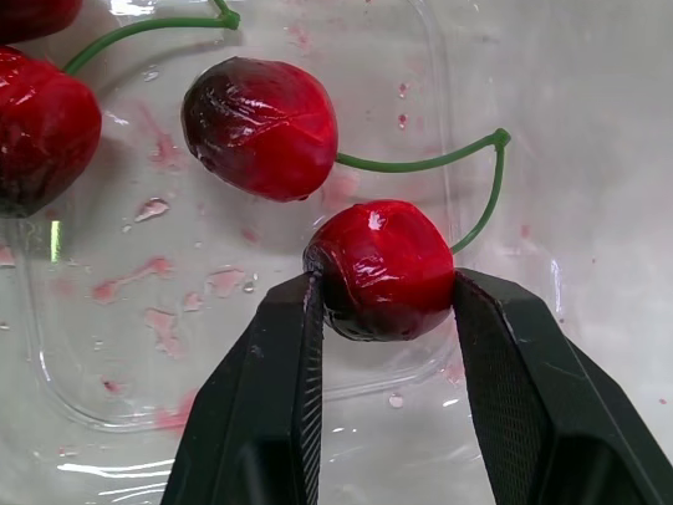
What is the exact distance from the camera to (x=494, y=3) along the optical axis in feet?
0.409

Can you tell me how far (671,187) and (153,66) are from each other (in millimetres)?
142

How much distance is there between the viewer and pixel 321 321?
0.093 meters

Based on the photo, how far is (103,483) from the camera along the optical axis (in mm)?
116

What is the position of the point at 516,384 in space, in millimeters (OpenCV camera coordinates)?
(25, 18, 67)

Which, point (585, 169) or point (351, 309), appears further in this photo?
point (585, 169)

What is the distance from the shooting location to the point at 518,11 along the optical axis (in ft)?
0.411

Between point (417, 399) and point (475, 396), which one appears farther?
point (417, 399)

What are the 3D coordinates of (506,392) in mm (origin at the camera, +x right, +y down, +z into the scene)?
(25, 20, 70)

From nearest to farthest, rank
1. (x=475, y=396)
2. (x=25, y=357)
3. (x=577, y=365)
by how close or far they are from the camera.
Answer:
(x=577, y=365) → (x=475, y=396) → (x=25, y=357)

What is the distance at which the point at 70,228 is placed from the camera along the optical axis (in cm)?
11.3

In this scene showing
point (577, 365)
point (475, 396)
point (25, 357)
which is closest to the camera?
point (577, 365)

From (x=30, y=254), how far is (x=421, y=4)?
0.372 ft

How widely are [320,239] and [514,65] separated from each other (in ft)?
0.241

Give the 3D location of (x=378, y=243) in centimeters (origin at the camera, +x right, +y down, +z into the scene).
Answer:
(0.8, -0.2, 9.4)

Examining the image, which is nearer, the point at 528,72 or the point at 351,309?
the point at 351,309

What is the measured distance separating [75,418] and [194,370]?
0.030 m

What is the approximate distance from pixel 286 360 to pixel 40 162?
0.063 meters

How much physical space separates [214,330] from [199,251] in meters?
0.020

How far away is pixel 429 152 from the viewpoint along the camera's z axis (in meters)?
0.126

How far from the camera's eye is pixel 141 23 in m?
0.113

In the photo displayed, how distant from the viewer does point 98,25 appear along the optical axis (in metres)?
0.111

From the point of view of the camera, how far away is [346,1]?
121mm
